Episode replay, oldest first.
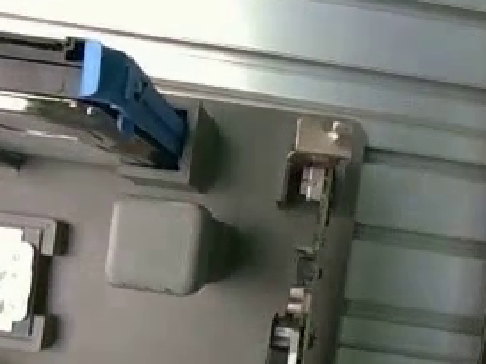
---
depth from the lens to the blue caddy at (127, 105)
Approximately 9.0 inches.
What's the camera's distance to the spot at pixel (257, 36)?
Approximately 14.7 inches.
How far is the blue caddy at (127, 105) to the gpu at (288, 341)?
Approximately 4.5 inches.
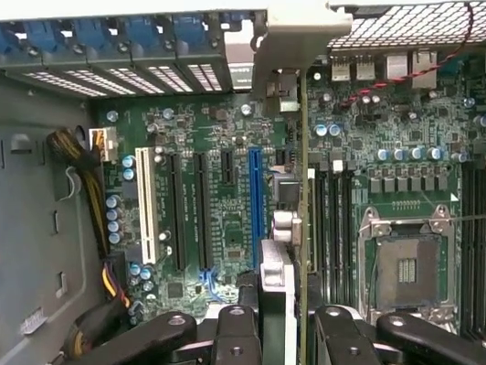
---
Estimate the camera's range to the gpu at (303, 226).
Approximately 5.1 inches.
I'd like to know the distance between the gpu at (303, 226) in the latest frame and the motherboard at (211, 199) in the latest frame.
Approximately 6.1 inches.
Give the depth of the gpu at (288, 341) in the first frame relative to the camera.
Approximately 11.0 inches.
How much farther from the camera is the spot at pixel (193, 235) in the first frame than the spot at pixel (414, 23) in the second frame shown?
1.5 inches.
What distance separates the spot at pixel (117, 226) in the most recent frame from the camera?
Approximately 10.7 inches.
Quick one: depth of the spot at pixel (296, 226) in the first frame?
Approximately 14.0 inches.
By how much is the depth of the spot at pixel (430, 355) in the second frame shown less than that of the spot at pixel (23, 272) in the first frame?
10.3 inches.
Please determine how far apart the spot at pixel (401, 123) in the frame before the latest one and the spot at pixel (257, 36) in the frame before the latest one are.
Approximately 3.4 inches.
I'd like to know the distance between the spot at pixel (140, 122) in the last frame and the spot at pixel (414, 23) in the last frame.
Approximately 7.6 inches.
